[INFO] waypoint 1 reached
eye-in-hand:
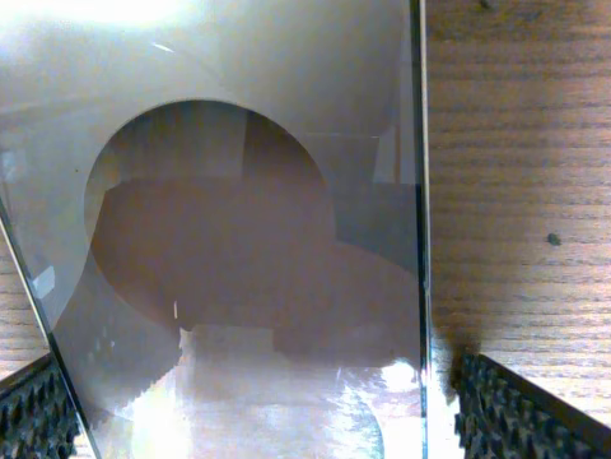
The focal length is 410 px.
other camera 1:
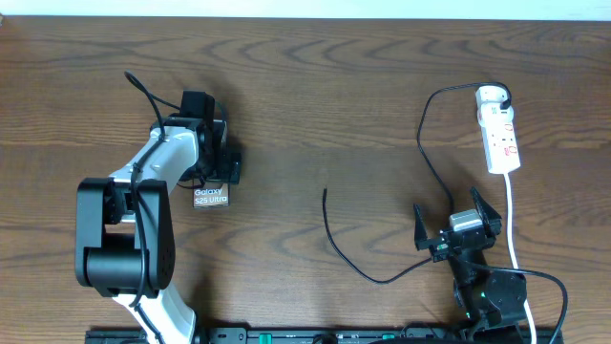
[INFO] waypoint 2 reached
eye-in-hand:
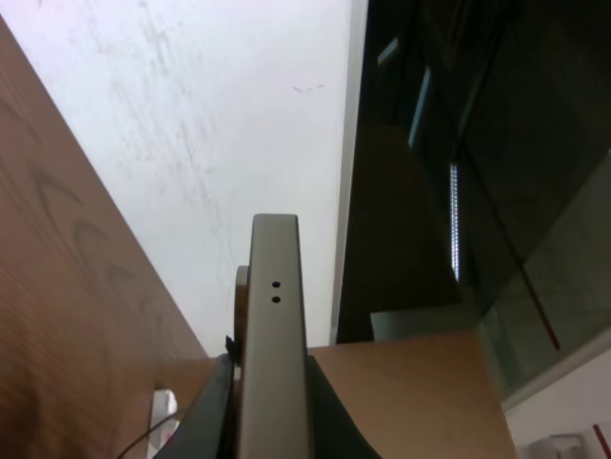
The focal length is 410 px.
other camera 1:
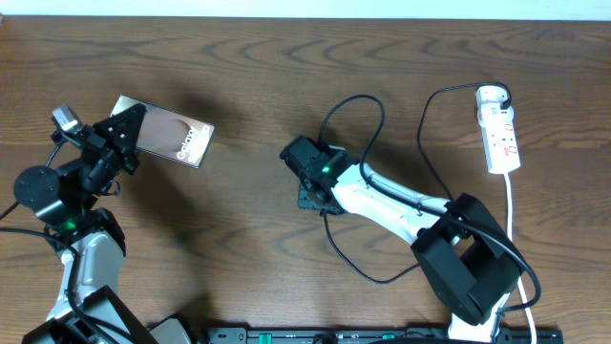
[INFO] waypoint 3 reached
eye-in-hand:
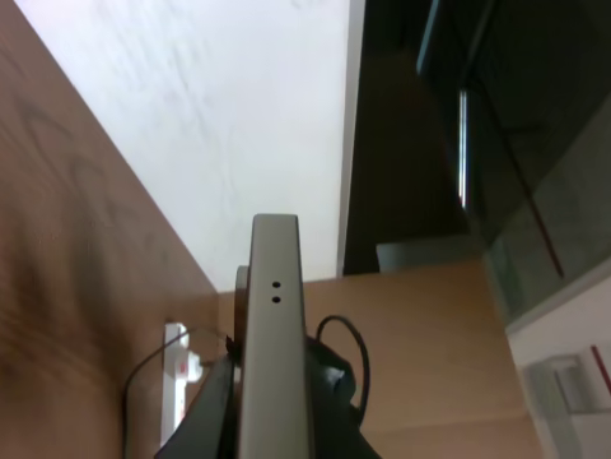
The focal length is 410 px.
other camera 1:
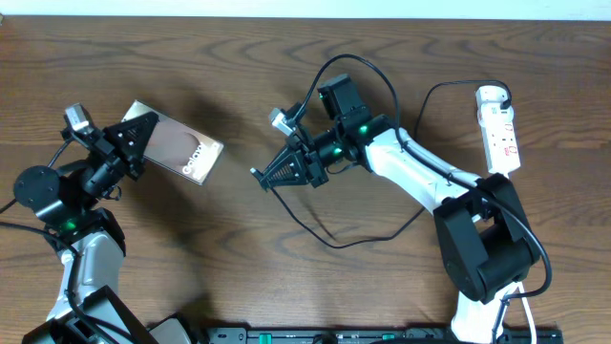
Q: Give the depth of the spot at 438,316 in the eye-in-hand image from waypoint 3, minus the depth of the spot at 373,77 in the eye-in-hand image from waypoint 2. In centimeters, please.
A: 57
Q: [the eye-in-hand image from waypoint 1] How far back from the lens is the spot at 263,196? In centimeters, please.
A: 8
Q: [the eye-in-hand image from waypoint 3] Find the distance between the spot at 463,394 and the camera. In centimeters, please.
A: 102
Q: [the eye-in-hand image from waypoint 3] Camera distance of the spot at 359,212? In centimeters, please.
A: 127
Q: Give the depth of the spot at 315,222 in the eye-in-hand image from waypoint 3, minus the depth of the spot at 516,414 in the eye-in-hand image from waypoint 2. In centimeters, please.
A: -132
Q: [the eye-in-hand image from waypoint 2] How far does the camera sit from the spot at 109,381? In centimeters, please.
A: 56
